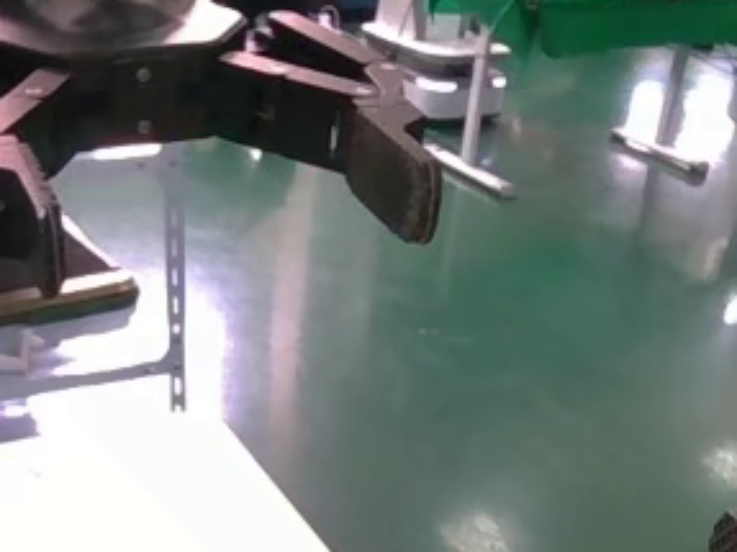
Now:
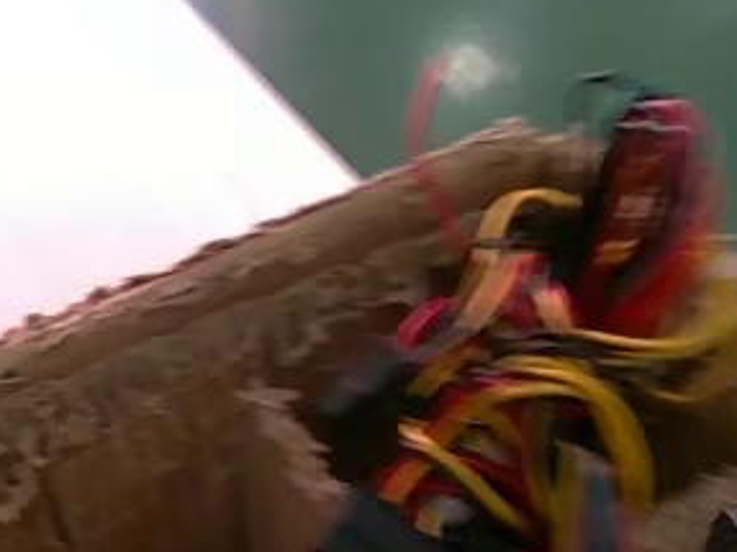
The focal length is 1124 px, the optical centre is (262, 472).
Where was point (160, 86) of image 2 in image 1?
out of view
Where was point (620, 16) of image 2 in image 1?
[623, 524]
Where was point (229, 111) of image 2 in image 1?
out of view
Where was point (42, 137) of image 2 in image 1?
out of view
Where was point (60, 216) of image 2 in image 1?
out of view
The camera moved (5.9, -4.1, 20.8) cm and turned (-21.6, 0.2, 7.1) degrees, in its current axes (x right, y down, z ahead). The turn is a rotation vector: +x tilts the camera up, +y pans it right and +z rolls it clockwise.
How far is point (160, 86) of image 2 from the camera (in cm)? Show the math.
In image 1: out of view, so can't triangulate
Estimated depth: about 75.0 cm
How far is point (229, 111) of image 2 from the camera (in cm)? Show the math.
In image 1: out of view, so can't triangulate
Estimated depth: about 72.8 cm
